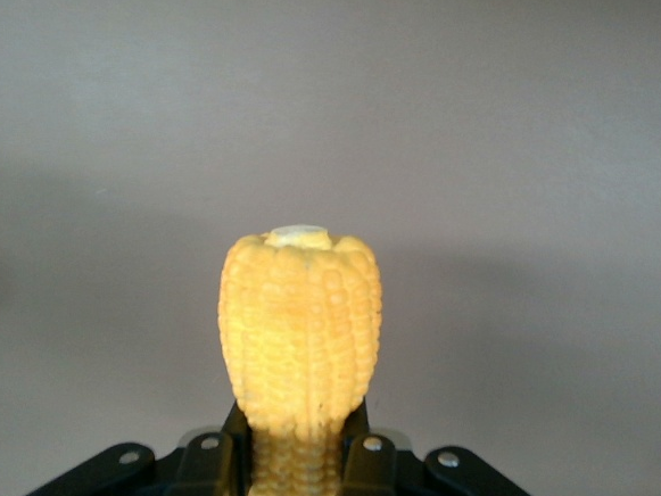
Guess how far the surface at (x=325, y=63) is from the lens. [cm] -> It's roughly 31.2 cm from the lens.
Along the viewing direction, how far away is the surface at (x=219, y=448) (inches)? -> I'd say 4.5 in.
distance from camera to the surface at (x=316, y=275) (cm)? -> Roughly 12.0 cm.
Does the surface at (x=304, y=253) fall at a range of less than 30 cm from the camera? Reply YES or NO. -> YES.
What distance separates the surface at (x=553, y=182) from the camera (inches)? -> 12.7 in.
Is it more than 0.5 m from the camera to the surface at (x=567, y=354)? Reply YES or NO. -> NO.
